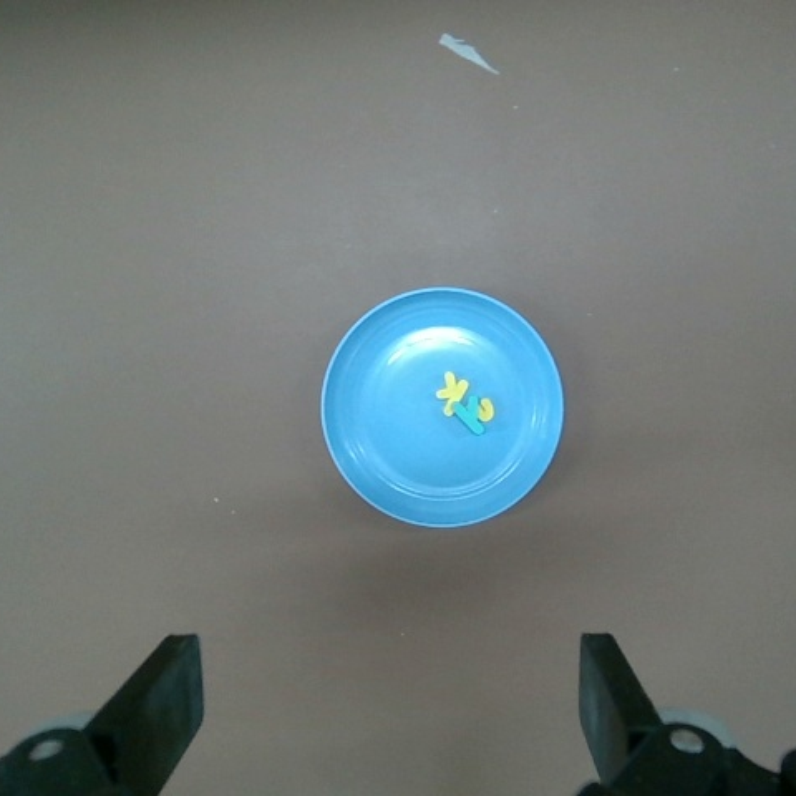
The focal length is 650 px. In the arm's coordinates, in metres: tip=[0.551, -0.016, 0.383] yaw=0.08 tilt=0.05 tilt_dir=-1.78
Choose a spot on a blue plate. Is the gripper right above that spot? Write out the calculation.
Blue plate: pixel (440, 397)
Spot straight below the gripper: (426, 419)
Offset right in the picture: about 0.012 m
Offset up in the picture: about 0.018 m
Picture right, in the arm's axes = (cos(yaw), sin(yaw)) = (cos(0.08), sin(0.08)) = (0.997, 0.080)
Picture up, in the arm's axes = (-sin(yaw), cos(yaw)) = (-0.080, 0.997)
Move = offset right * picture right + offset up * picture up = 0.012 * (0.997, 0.080) + 0.018 * (-0.080, 0.997) = (0.011, 0.019) m
New position = tip + move = (0.551, -0.016) + (0.011, 0.019) = (0.562, 0.003) m
Distance to move = sqrt(0.011^2 + 0.019^2) = 0.022 m
Lined up (within 0.02 m)? 0.022 >= 0.02, so no
